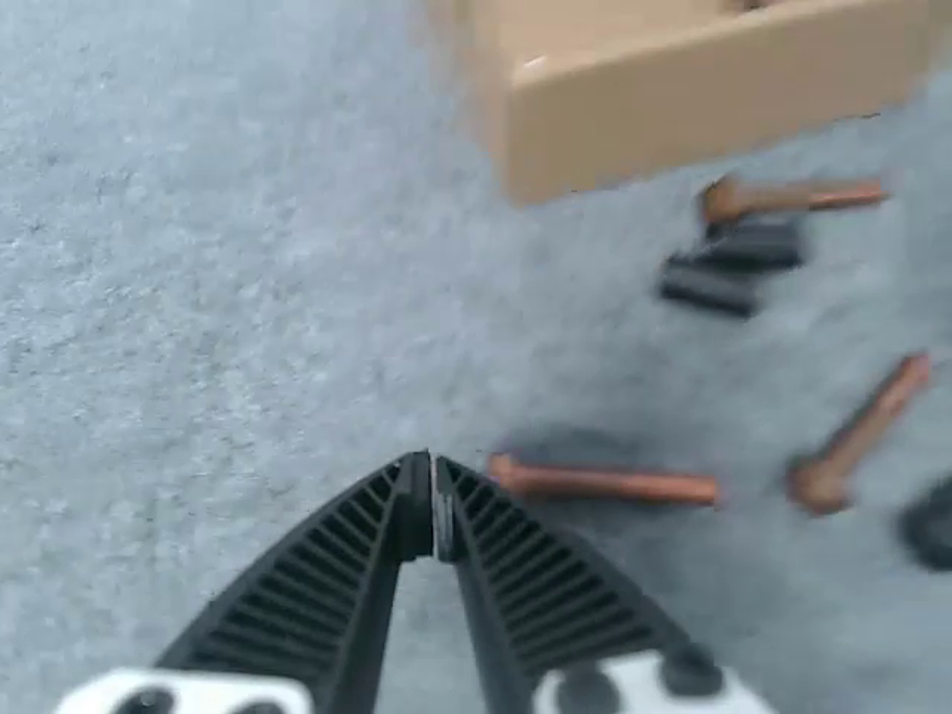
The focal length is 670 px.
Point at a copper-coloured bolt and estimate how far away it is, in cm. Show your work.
Pixel: (729, 201)
Opposite edges: (701, 202), (878, 180)
Span in pixels = sqrt((878 - 701)^2 + (202 - 180)^2) = 178 px
True span ≈ 7.4 cm
Depth = focal length * true span / span in pixels = 670 * 7.4 / 178 = 27.9 cm
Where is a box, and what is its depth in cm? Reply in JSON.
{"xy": [592, 92], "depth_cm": 23.0}
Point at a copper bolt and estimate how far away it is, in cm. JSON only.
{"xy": [818, 479], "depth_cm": 20.8}
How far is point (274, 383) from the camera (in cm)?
24.3
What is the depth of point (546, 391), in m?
0.239
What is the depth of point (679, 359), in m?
0.243
